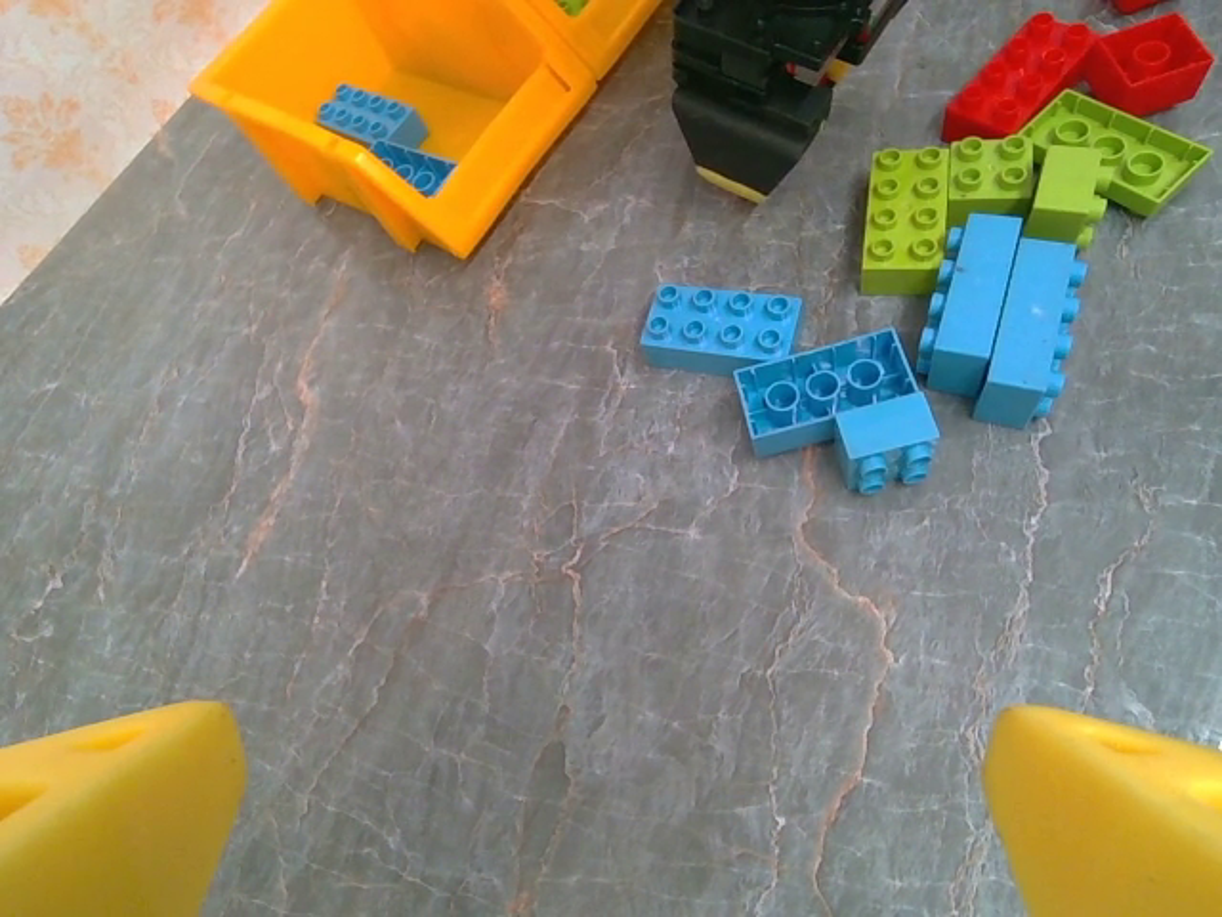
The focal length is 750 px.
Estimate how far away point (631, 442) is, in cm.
32.9
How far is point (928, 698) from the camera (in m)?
0.257
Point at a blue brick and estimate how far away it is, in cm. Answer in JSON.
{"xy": [701, 329], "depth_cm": 32.0}
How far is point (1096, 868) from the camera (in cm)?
7.5
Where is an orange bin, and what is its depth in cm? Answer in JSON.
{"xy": [493, 71], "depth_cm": 41.9}
